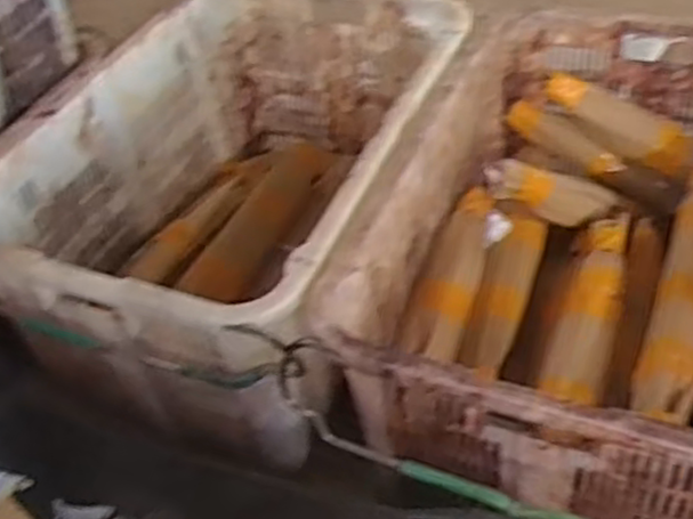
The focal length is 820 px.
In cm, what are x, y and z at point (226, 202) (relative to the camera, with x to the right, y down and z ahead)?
(-17.4, -8.4, 119.7)

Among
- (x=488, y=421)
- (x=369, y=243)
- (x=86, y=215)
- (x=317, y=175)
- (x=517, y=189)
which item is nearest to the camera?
(x=488, y=421)

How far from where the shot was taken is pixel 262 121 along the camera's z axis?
1.439 metres

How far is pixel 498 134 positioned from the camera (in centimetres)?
118.3

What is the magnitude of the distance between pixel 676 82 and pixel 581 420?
2.144ft

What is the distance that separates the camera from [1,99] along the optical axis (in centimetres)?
101.1

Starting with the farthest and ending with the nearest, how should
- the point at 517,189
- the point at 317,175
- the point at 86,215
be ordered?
1. the point at 317,175
2. the point at 86,215
3. the point at 517,189

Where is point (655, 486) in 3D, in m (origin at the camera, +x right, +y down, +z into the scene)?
(0.271, 0.198, 0.722)

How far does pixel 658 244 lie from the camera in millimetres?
1091

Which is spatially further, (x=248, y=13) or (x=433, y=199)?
(x=248, y=13)

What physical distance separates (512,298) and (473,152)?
0.223 m

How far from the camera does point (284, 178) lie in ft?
4.079

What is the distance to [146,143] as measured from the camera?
3.926 feet

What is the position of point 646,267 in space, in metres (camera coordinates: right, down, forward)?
(0.386, 0.010, 1.052)

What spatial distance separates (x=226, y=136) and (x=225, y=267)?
0.294m

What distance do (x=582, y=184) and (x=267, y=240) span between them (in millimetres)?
477

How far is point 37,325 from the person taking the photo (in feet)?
3.052

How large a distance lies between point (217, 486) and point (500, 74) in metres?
0.660

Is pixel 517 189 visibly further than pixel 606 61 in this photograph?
No

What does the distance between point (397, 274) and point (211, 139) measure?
0.518 meters

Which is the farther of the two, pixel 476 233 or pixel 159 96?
pixel 159 96

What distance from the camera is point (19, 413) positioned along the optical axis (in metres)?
0.878

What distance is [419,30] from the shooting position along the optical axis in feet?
4.051
